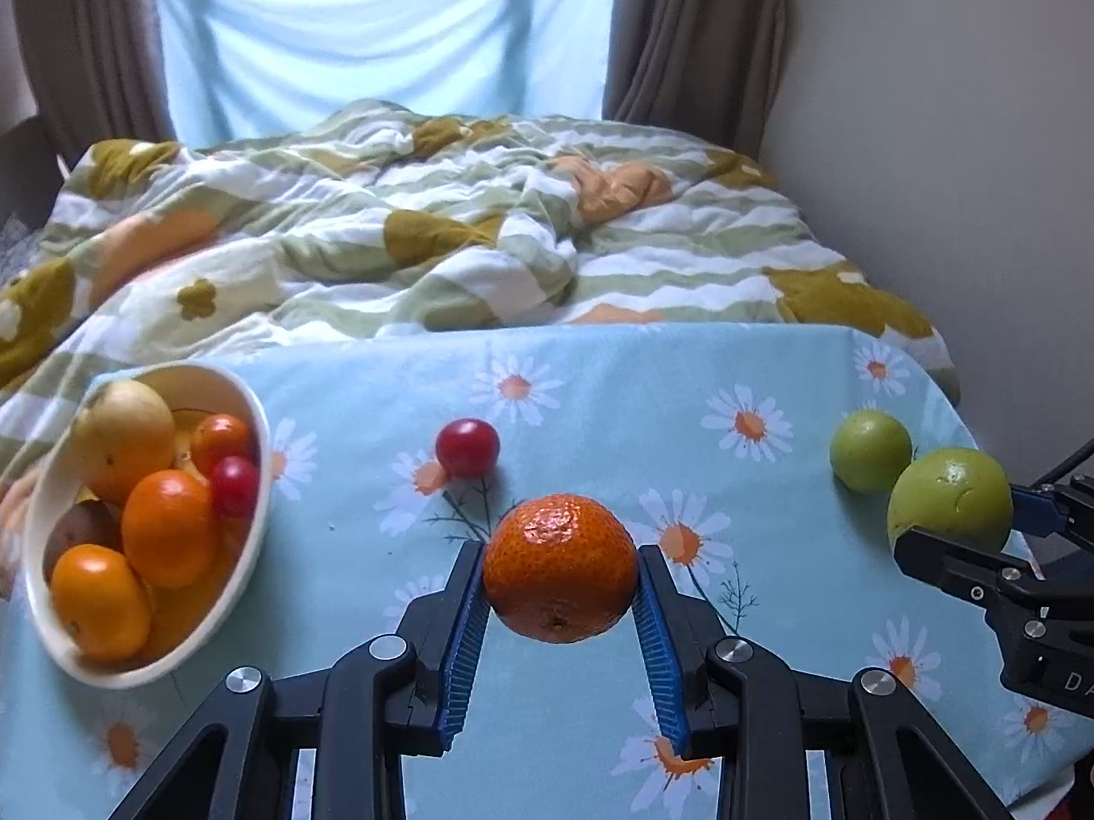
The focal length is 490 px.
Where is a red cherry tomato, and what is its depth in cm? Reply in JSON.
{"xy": [466, 445], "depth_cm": 24.0}
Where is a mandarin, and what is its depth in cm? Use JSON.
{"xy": [558, 571], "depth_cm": 10.2}
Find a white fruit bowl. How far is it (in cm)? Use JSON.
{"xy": [187, 384], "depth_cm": 23.9}
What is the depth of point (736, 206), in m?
0.813
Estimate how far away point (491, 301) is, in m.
0.528
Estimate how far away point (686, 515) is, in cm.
25.2
